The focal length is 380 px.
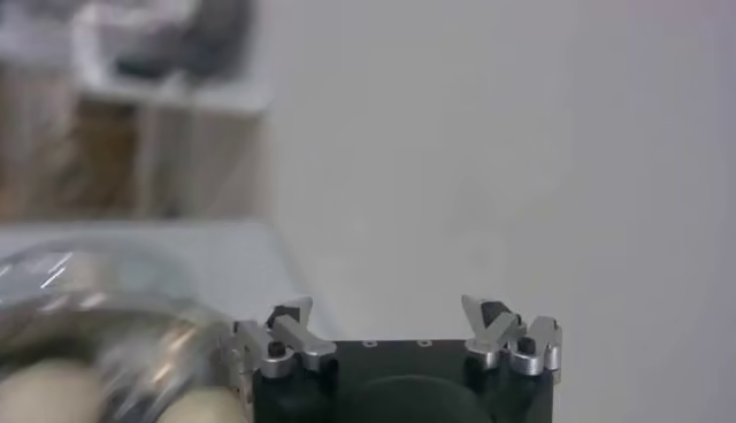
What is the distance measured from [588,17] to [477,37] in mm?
121

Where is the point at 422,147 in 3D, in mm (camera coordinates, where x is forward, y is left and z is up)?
(505, -68, 94)

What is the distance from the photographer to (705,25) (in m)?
0.290

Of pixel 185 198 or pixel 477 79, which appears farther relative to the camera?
pixel 185 198

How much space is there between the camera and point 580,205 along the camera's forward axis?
0.358 m

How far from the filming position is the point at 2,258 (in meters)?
0.584

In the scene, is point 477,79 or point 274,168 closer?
point 477,79

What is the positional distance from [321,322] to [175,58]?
73.7 centimetres

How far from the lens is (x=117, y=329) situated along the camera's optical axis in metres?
0.338

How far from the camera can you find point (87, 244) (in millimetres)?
663

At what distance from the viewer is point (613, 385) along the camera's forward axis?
33.7 cm

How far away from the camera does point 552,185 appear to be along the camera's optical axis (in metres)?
0.378

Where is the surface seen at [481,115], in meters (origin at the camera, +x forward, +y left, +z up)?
(0.438, -0.128, 0.119)

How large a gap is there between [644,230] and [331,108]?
0.500 meters

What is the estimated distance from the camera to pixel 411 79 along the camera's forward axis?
0.522 metres

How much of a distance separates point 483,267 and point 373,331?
0.224 m

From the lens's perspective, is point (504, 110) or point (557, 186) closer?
point (557, 186)

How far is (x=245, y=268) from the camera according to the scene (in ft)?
2.449

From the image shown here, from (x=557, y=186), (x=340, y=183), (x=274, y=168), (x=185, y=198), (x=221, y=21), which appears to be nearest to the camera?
(x=557, y=186)

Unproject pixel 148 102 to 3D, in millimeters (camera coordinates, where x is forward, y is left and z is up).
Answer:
(791, 468, 243)

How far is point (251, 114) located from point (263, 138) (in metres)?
0.096

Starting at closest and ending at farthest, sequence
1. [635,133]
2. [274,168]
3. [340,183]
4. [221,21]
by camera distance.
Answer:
[635,133] < [340,183] < [274,168] < [221,21]

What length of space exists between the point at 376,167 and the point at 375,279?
0.170 m
